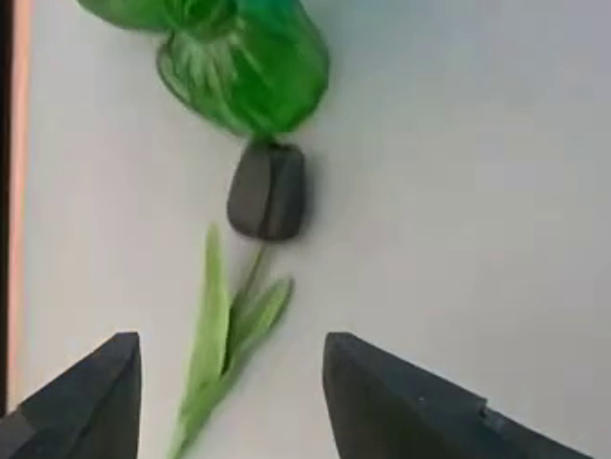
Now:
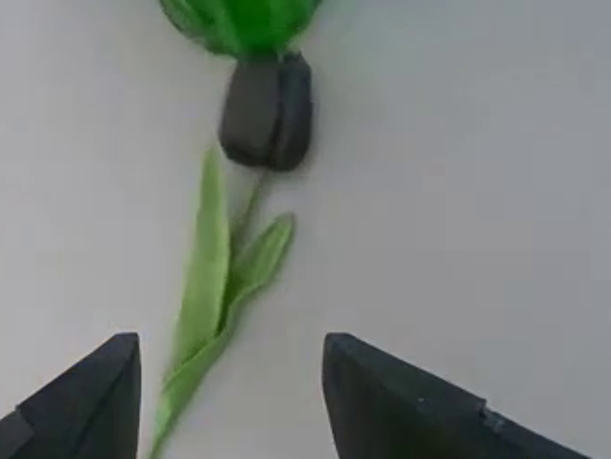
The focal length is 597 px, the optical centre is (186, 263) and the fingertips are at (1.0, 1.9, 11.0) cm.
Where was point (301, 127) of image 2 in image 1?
[294, 205]
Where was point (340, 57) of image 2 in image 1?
[337, 141]
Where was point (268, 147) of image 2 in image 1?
[262, 225]
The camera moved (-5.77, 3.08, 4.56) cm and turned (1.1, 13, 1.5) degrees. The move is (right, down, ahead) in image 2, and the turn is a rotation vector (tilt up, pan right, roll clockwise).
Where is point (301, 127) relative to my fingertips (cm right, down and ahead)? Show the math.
Match in image 1: (294, 205)
Lens distortion: small
With the camera's turn undone = (294, 205) rotated by (-1.1, -13, -1.5) degrees = (156, 216)
Parallax in x = 156 - 301 = -145 px
Pixels from centre = 156 - 186 = -30 px
Depth = (focal length * move right - pixels from centre * move ahead) / parallax = (597 * (-5.77) - (-30) * 4.56) / (-145) = (-3444.69 - (-136.8)) / (-145) = -3307.89 / (-145) = 22.8 cm
Right of the camera = (x - centre x) * depth / focal length = (301 - 186) * 22.8 / 597 = 4.4 cm
Down from the camera = (y - centre y) * depth / focal length = (127 - 263) * 22.8 / 597 = -5.2 cm
Offset = (right, down, depth) - fingertips = (4.4, -5.2, 22.8) - (1.0, 1.9, 11.0) = (3.4, -7.1, 11.8) cm
If I closed now, would that point be between the fingertips? no
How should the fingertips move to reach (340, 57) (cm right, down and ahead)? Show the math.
Match in image 1: (337, 141)
Lens distortion: small
With the camera's turn undone = (337, 141) rotated by (-1.1, -13, -1.5) degrees = (195, 154)
Parallax in x = 195 - 340 = -145 px
Pixels from centre = 195 - 186 = 9 px
Depth = (focal length * move right - pixels from centre * move ahead) / parallax = (597 * (-5.77) - 9 * 4.56) / (-145) = (-3444.69 - 41.04) / (-145) = -3485.73 / (-145) = 24.0 cm
Right of the camera = (x - centre x) * depth / focal length = (340 - 186) * 24.0 / 597 = 6.2 cm
Down from the camera = (y - centre y) * depth / focal length = (57 - 263) * 24.0 / 597 = -8.3 cm
Offset = (right, down, depth) - fingertips = (6.2, -8.3, 24.0) - (1.0, 1.9, 11.0) = (5.2, -10.2, 13.0) cm
If I closed now, would that point be between the fingertips? no
